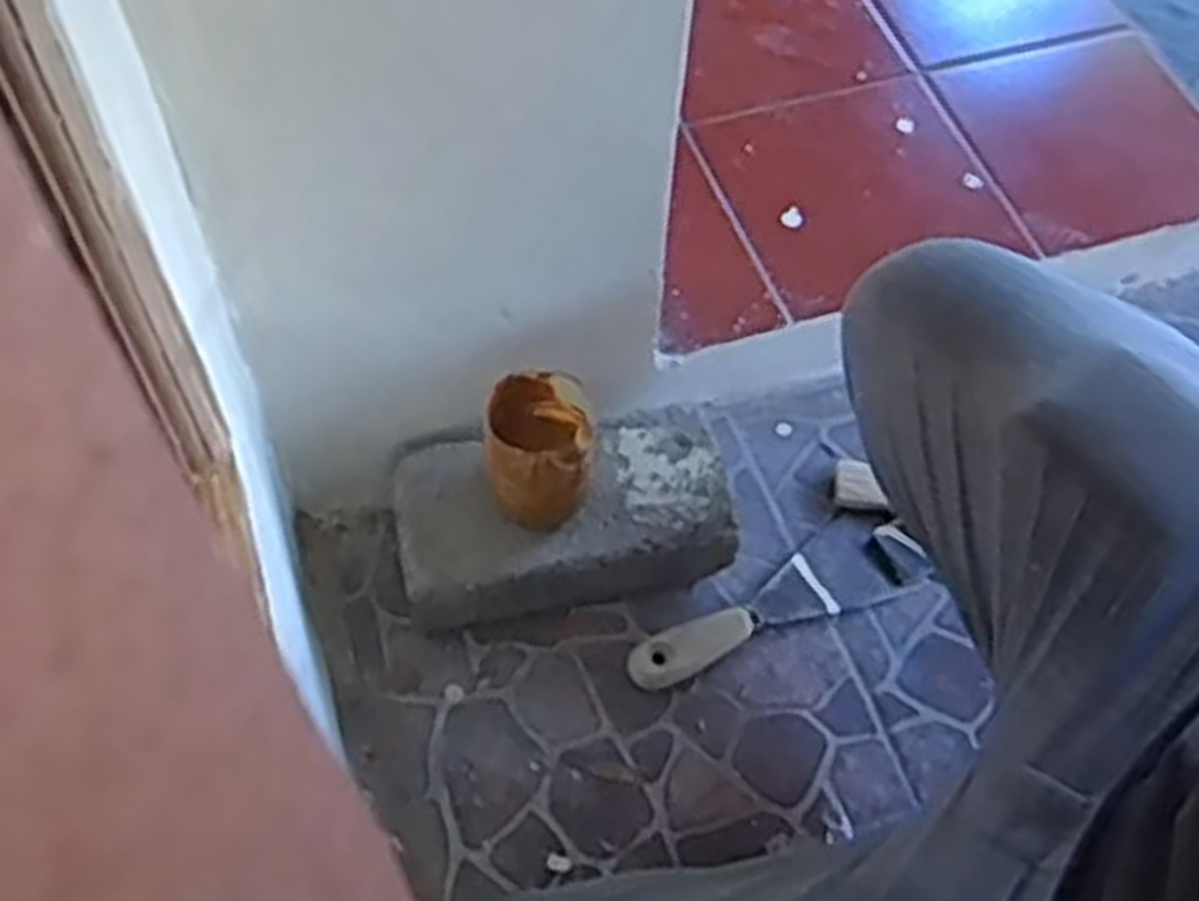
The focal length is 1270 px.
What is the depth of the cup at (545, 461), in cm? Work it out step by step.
Edges: (539, 371), (539, 531)
True size across the line of sight ≈ 9.5 cm
Size in the image = 531 − 371 = 160 px
Depth = focal length × true size ÷ size in the image = 1270 × 9.5 ÷ 160 = 75.4 cm
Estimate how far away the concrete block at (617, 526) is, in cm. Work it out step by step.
Edges: (398, 546), (730, 489)
True size across the line of sight ≈ 21.4 cm
Size in the image = √((730 − 398)² + (546 − 489)²) = 337 px
Depth = focal length × true size ÷ size in the image = 1270 × 21.4 ÷ 337 = 80.6 cm
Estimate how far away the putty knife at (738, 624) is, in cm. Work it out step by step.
Edges: (628, 677), (821, 581)
True size across the line of sight ≈ 13.5 cm
Size in the image = √((821 − 628)² + (677 − 581)²) = 216 px
Depth = focal length × true size ÷ size in the image = 1270 × 13.5 ÷ 216 = 79.4 cm
